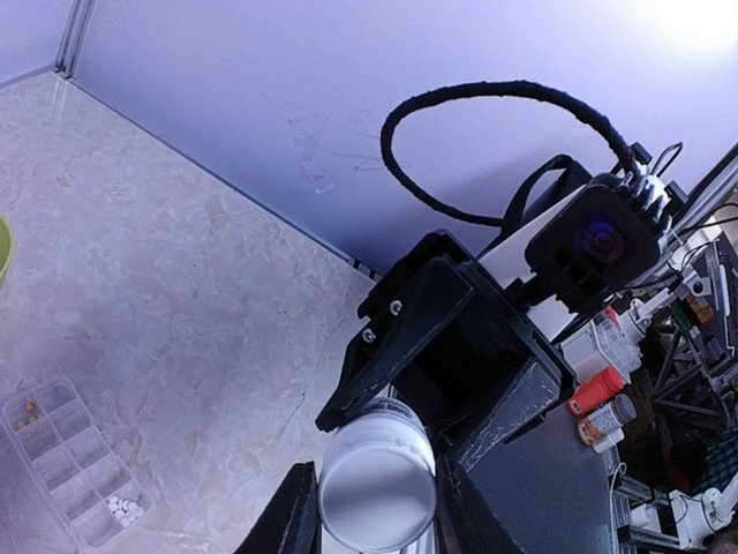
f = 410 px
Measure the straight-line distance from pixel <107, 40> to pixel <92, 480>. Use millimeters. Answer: 667 millimeters
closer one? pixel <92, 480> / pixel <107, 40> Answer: Pixel <92, 480>
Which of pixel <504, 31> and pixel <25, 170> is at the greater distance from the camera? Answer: Pixel <504, 31>
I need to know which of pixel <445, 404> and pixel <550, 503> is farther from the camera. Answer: Pixel <550, 503>
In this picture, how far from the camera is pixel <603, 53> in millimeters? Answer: 434 millimeters
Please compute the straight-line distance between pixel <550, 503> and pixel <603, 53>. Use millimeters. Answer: 637 millimeters
